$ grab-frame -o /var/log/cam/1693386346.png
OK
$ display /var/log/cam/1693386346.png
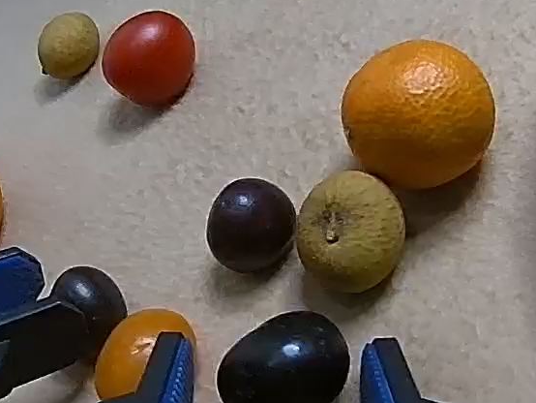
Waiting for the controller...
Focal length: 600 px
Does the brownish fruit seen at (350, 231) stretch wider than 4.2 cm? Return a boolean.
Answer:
false
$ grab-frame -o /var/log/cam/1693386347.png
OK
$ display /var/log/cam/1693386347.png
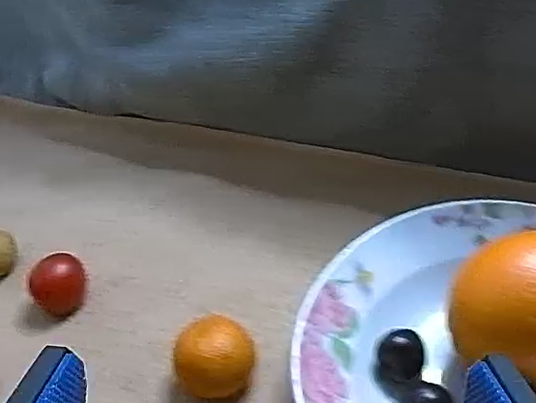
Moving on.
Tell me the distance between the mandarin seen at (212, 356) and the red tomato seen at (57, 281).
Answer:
About 10.4 cm, straight-line.
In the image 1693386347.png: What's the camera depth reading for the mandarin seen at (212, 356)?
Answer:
Somewhere near 24.1 cm.
